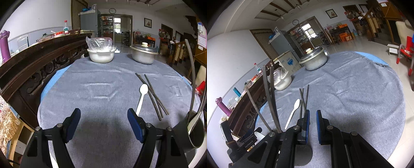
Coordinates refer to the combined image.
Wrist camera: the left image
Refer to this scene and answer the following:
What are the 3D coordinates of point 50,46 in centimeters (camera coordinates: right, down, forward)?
(-26.7, -21.3, 29.2)

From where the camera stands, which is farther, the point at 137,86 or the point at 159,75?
the point at 159,75

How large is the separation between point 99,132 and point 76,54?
2.007 ft

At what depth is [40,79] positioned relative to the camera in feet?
0.94

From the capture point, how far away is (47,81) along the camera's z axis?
325 mm

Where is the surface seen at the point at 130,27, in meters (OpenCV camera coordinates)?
(1.527, -3.466, 3.330)

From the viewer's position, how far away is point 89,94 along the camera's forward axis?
0.27 metres

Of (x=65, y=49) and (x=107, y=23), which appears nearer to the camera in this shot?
(x=65, y=49)

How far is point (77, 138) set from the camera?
154mm

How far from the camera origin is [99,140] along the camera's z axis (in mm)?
152

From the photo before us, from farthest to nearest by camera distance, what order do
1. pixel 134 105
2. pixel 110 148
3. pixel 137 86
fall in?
pixel 137 86 > pixel 134 105 > pixel 110 148

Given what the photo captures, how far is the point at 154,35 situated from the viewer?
10.197 feet

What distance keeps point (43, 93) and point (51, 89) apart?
4.7cm

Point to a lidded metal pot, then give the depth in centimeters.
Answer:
(143, 54), 43.5 centimeters

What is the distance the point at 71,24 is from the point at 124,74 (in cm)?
256.2

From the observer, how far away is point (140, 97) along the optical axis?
0.823 feet

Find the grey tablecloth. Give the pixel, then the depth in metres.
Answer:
(103, 82), 0.316 metres

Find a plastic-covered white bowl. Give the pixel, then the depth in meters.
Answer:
(101, 55), 0.426 meters

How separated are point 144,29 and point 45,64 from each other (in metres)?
5.00

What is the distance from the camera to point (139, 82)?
313 mm
